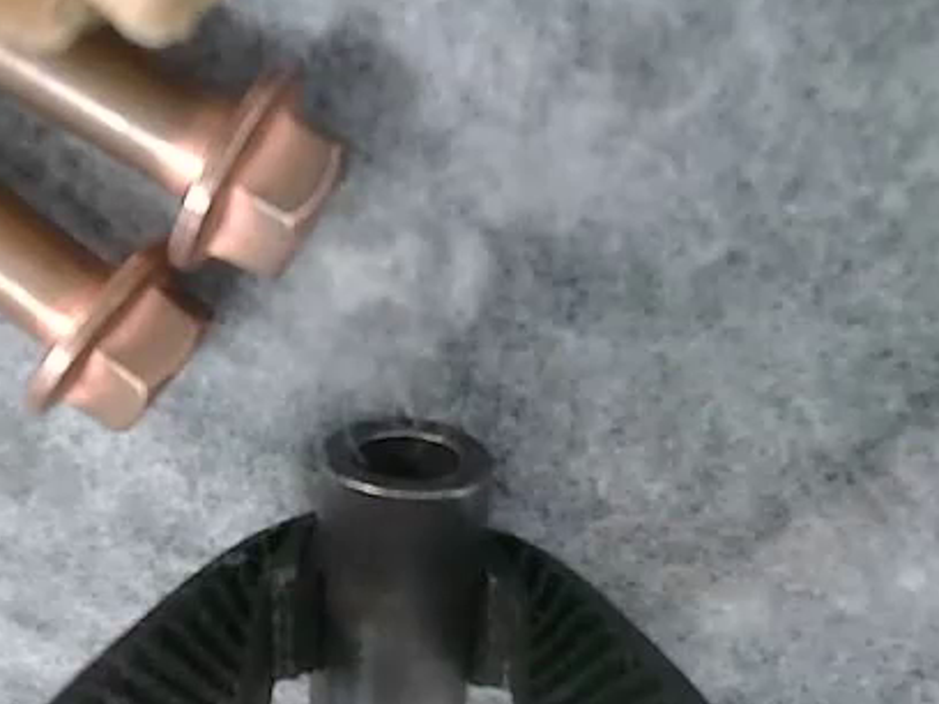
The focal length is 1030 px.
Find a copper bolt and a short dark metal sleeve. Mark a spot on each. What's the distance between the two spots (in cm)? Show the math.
Copper bolt: at (116, 332), depth ≈ 9.5 cm
Short dark metal sleeve: at (403, 484), depth ≈ 10.2 cm
Difference in the image plane ≈ 3.0 cm
Depth difference = 10.2 - 9.5 = 0.7 cm
Straight-line distance = √(difference in the image plane² + depth difference²) = √(3.0² + 0.7²) = 3.1 cm
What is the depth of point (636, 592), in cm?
12.4
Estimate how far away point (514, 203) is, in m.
0.11
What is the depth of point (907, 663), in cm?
12.7
